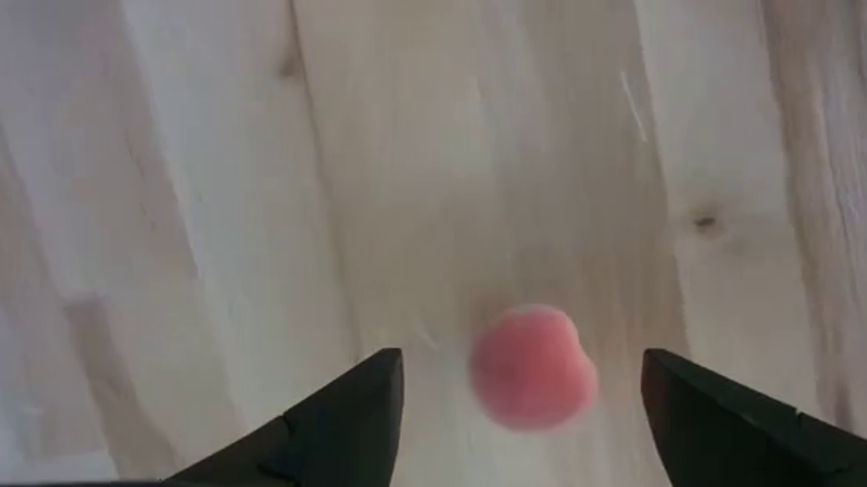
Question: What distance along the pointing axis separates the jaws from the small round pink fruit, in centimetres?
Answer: 2.1 cm

